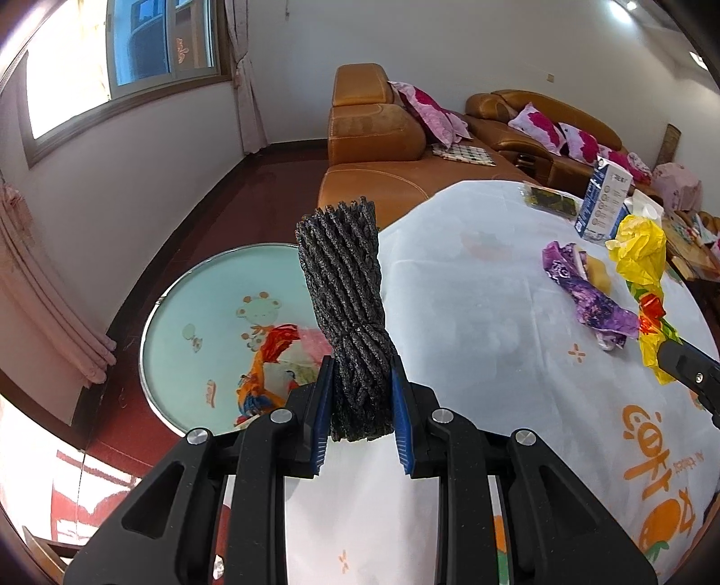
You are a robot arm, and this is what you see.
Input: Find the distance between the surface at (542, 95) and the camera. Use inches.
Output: 65.8
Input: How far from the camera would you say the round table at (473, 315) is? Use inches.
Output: 8.1
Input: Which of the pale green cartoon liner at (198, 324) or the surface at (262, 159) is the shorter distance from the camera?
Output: pale green cartoon liner at (198, 324)
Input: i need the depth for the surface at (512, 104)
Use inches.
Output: 67.6
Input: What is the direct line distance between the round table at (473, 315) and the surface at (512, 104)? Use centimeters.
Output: 257.6
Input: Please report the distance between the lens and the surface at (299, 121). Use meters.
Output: 2.125
